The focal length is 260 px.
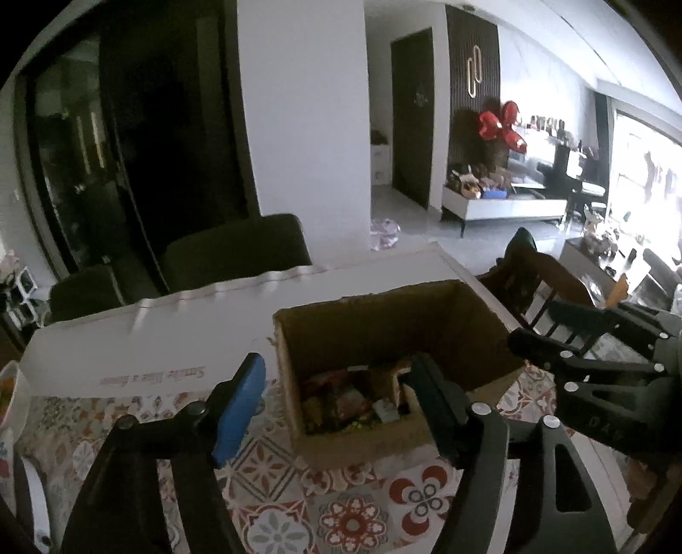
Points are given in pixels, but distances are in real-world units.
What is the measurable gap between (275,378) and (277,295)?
206mm

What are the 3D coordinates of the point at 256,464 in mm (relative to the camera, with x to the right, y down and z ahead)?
(-106, 229, 275)

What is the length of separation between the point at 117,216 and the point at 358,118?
1.453m

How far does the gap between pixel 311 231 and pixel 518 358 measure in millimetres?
1314

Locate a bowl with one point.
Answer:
(8, 391)

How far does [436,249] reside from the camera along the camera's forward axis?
2.157 ft

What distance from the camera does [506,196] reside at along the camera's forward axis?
2.090m

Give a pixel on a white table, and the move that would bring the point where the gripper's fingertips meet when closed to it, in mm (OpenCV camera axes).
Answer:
(170, 341), offset (-341, 70, 318)

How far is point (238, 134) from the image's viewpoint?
38.80 inches

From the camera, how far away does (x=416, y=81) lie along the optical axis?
2.116 m

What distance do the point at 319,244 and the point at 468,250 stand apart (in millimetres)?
1342

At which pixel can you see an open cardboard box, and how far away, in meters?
(481, 323), 0.278 meters

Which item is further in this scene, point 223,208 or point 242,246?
point 223,208

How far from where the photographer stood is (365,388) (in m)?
0.342

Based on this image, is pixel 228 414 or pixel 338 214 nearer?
pixel 228 414

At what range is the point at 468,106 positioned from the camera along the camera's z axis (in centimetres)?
178.3

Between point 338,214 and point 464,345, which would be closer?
point 464,345

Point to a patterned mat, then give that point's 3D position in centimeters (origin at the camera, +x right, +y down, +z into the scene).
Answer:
(350, 507), at (1.5, 25.7, 23.0)

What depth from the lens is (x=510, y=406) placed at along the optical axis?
0.307 meters

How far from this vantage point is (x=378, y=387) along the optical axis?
0.338 metres

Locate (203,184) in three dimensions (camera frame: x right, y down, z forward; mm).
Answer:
(-745, -585, 1234)
